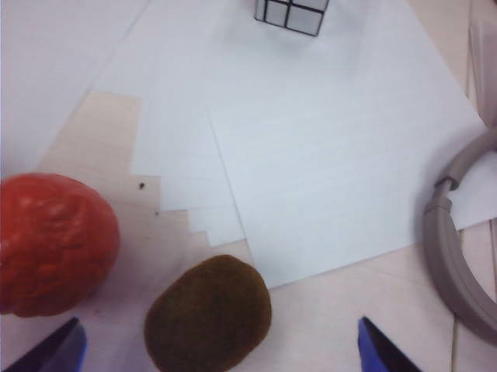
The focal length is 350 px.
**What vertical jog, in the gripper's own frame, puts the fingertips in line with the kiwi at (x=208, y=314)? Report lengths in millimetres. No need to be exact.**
Down 66 mm.

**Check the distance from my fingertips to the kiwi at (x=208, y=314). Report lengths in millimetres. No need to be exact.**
Roughly 86 mm.

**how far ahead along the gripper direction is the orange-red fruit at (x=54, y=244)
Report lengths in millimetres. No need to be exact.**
Roughly 61 mm.

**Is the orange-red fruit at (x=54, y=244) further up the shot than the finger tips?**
Yes.

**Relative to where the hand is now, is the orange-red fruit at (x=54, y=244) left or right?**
Left.

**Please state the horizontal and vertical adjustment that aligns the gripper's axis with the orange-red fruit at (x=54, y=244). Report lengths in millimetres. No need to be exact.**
Left 84 mm, down 27 mm.

